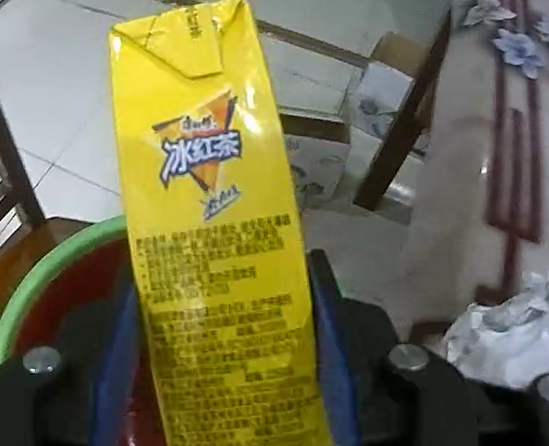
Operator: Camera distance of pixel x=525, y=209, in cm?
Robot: 30.9 cm
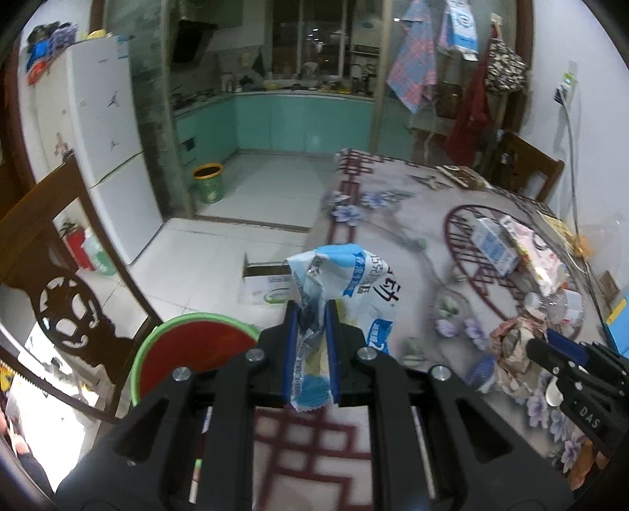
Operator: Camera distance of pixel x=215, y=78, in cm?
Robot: 243.8 cm
